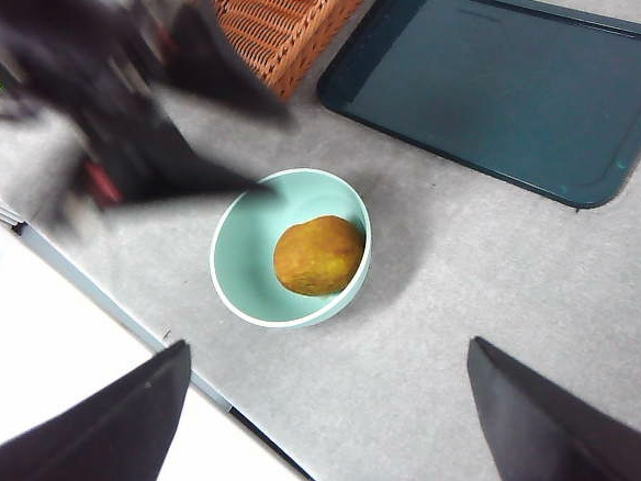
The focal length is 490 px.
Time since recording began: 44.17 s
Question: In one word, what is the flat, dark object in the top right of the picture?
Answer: Tray

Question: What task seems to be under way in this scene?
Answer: A robot seems to be putting a fruit-like item into a bowl or taking it out.

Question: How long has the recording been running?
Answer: 44.17 seconds

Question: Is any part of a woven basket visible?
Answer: Yes, part of a woven basket is visible.

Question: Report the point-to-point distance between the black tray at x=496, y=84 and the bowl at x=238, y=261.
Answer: Approximately 254 mm.

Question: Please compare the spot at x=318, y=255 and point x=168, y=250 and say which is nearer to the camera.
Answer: The spot at x=318, y=255.

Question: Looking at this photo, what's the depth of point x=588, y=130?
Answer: Approximately 363 mm.

